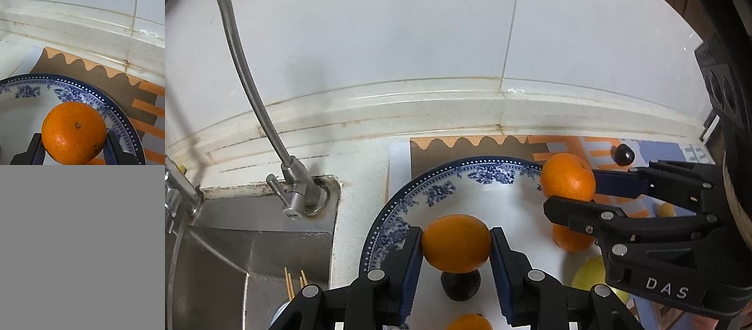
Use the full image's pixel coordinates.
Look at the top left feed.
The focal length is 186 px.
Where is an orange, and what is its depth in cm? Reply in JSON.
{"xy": [73, 133], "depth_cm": 9.8}
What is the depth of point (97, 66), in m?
0.219
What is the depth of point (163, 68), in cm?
20.4
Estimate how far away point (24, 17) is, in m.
0.258
